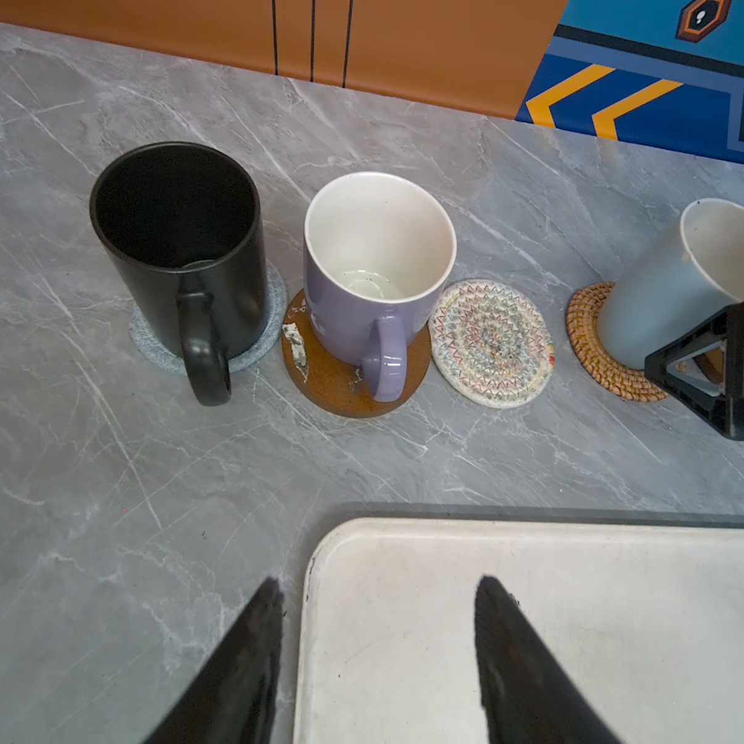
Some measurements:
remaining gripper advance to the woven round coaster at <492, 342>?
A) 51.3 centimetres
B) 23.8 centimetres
B
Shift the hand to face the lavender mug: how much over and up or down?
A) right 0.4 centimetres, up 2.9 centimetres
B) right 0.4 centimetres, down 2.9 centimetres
A
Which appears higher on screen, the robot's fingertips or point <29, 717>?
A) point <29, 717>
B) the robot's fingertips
B
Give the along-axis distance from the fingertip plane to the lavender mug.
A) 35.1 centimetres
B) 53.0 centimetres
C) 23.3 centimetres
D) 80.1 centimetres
C
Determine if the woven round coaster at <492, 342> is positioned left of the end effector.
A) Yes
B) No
B
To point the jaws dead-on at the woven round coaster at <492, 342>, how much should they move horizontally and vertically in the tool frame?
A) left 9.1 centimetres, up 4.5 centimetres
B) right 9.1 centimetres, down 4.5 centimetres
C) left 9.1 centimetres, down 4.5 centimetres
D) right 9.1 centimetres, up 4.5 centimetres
B
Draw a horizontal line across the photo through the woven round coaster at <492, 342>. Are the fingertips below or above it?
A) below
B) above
A
